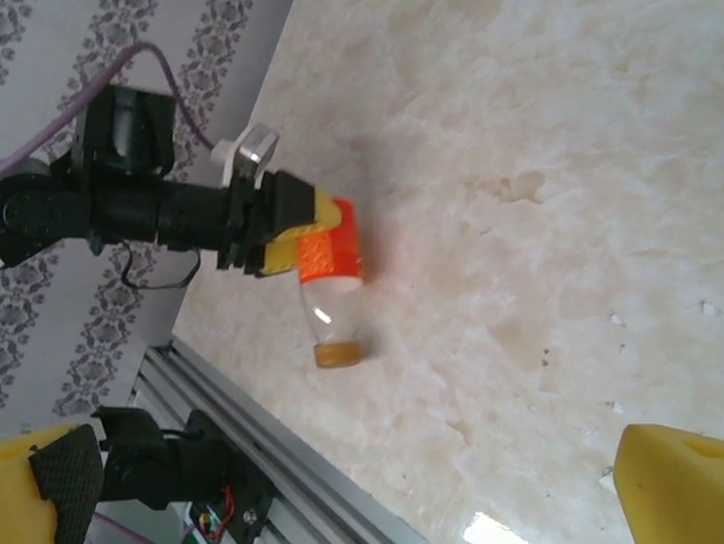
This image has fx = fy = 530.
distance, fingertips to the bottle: 37.3 cm.
